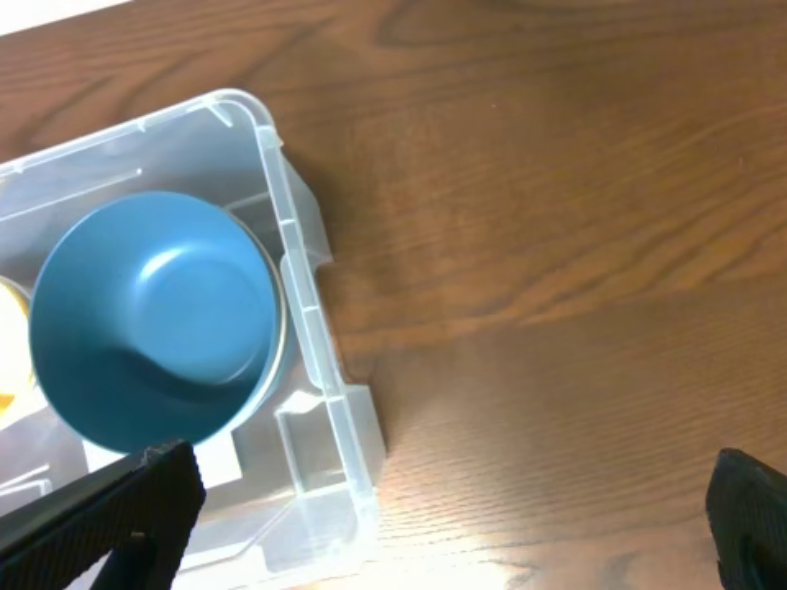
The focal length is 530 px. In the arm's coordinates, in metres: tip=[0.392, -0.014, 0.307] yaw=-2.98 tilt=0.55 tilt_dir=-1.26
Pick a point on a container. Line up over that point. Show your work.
Container: pixel (284, 533)
Spot straight below the gripper: (485, 386)
Gap right in the picture ≈ -0.132 m
Gap up in the picture ≈ -0.095 m
Picture right, in the arm's axes = (cos(yaw), sin(yaw)) = (cos(-2.98), sin(-2.98)) = (-0.987, -0.161)
Picture up, in the arm's axes = (-sin(yaw), cos(yaw)) = (0.161, -0.987)
Move = gap right × picture right + gap up × picture up = -0.132 × (-0.987, -0.161) + (-0.095) × (0.161, -0.987) = (0.115, 0.115) m
Target = tip + move = (0.392, -0.014) + (0.115, 0.115) = (0.507, 0.101) m
Distance to move = √(0.115² + 0.115²) = 0.163 m
Lined up before the move (within 0.02 m)? 0.163 ≥ 0.02, so no
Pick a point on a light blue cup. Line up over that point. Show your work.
Light blue cup: pixel (158, 322)
Spot straight below the gripper: (485, 386)
Gap right in the picture ≈ -0.242 m
Gap up in the picture ≈ 0.046 m
Picture right, in the arm's axes = (cos(yaw), sin(yaw)) = (cos(-2.98), sin(-2.98)) = (-0.987, -0.161)
Picture up, in the arm's axes = (-sin(yaw), cos(yaw)) = (0.161, -0.987)
Move = gap right × picture right + gap up × picture up = -0.242 × (-0.987, -0.161) + 0.046 × (0.161, -0.987) = (0.246, -0.006) m
Target = tip + move = (0.392, -0.014) + (0.246, -0.006) = (0.638, -0.020) m
Distance to move = √(0.246² + (-0.006)²) = 0.246 m
Lined up before the move (within 0.02 m)? 0.246 ≥ 0.02, so no
